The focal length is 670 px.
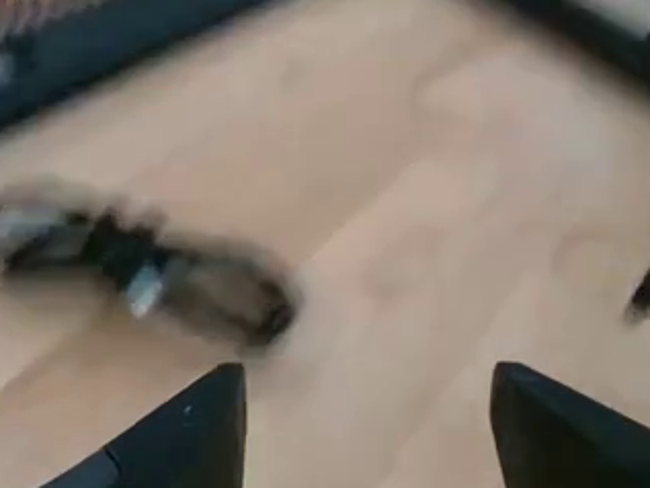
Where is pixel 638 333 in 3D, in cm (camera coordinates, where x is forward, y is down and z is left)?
(36.5, 4.9, -17.2)

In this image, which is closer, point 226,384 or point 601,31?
point 226,384

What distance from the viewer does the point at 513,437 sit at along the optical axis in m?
0.096

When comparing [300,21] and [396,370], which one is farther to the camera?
[300,21]

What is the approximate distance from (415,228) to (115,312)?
17.0 centimetres

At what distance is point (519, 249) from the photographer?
0.385 m

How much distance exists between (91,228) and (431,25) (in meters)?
0.335

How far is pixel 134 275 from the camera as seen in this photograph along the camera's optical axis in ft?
0.900

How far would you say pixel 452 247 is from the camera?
0.373m

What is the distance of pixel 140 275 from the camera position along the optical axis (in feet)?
0.902

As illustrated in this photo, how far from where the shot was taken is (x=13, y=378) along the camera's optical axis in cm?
26.3

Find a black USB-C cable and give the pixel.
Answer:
(132,273)

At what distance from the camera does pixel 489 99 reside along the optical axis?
47.4 centimetres

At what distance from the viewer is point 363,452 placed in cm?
28.1

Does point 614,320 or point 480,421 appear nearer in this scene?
point 480,421

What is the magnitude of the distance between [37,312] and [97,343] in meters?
0.030

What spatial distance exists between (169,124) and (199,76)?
4.9 cm

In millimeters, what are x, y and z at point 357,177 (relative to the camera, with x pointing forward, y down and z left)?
(390, -38, -19)
